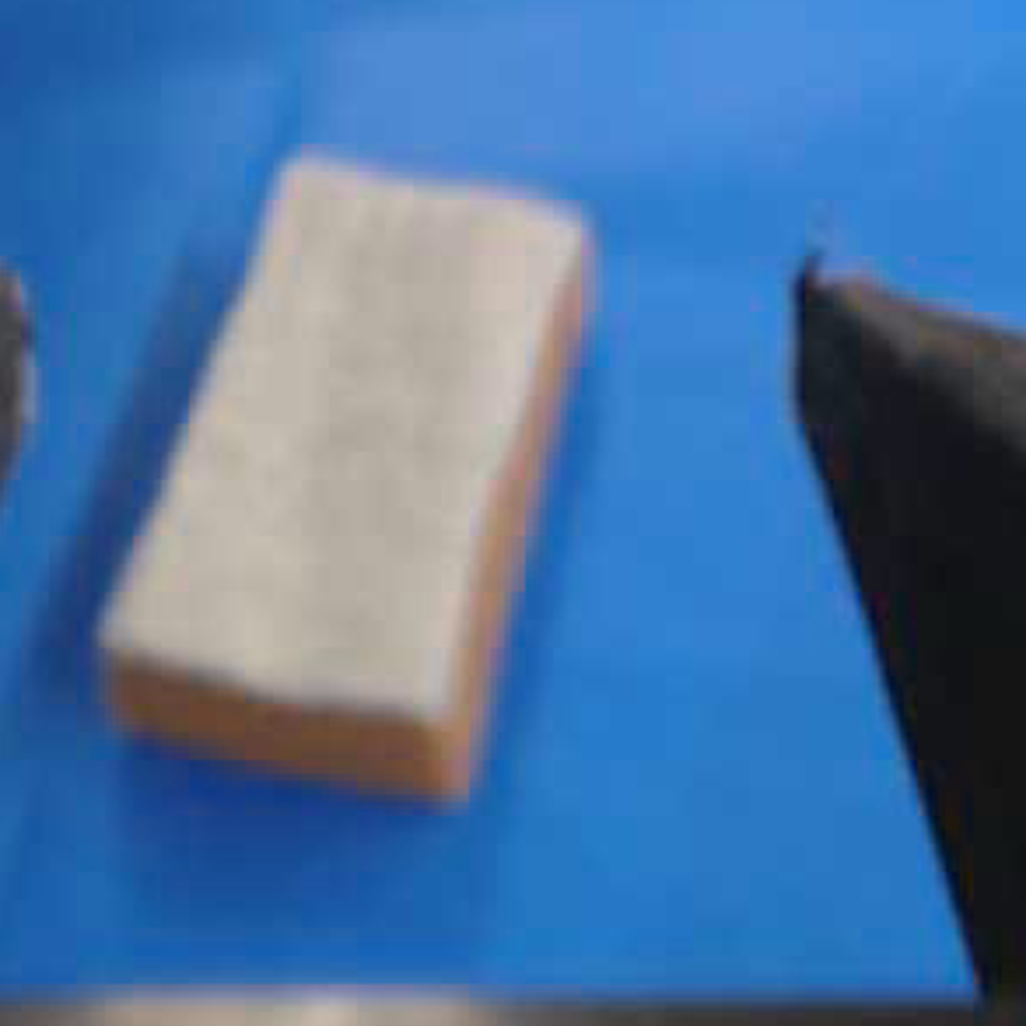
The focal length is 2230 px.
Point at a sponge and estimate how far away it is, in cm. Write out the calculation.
Location: (355, 463)
Edges: (270, 769), (417, 181)
Size in pixels = √((417 - 270)² + (769 - 181)²) = 606 px
Real size ≈ 10.0 cm
Depth = focal length × real size / size in pixels = 2230 × 10.0 / 606 = 36.8 cm
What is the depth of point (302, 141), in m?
0.437
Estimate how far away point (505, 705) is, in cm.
35.2
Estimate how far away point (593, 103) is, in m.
0.436
